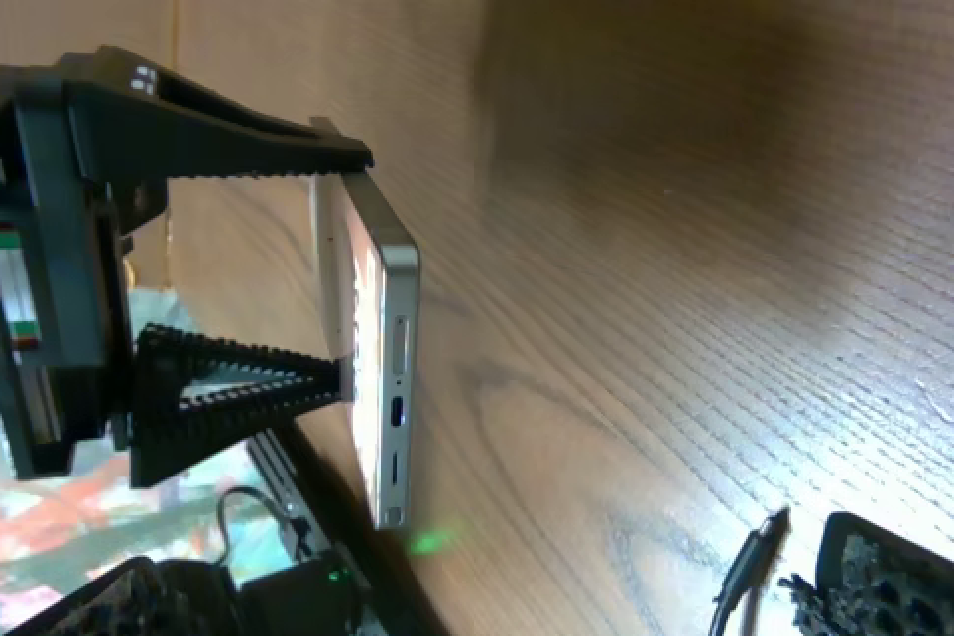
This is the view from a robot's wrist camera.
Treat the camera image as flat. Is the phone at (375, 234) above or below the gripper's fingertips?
above
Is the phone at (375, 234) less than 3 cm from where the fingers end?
nope
